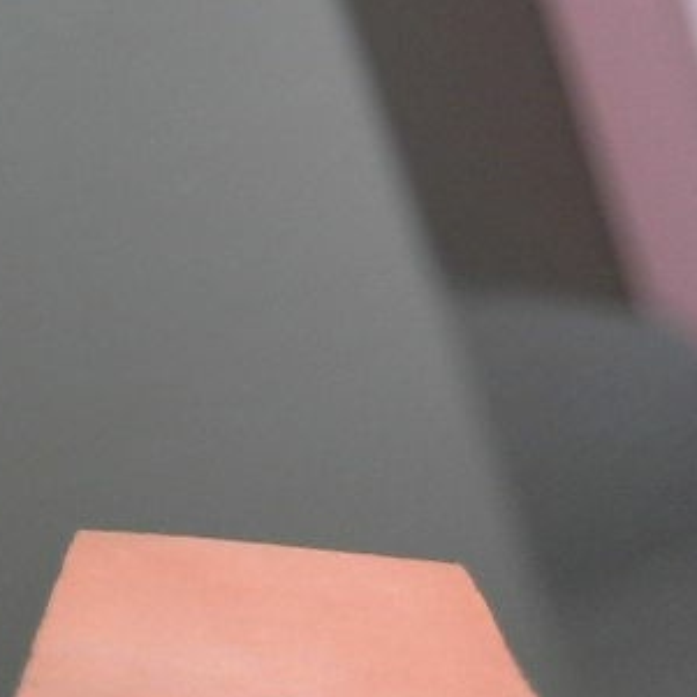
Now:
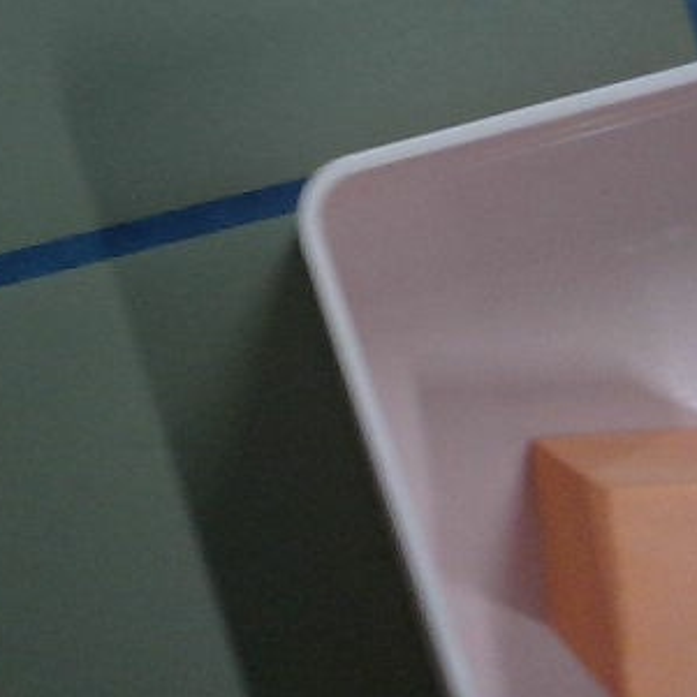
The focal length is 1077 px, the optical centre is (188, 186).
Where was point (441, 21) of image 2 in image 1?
out of view
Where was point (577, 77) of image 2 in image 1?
out of view
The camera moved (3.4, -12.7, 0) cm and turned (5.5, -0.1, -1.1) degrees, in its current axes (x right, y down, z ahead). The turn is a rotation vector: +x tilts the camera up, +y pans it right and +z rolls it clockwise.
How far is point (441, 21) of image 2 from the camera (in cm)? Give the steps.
Same point in image 1: out of view, so can't triangulate
Depth by eye ≈ 34.8 cm
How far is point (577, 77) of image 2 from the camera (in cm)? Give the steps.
Same point in image 1: out of view, so can't triangulate
Depth by eye ≈ 34.7 cm
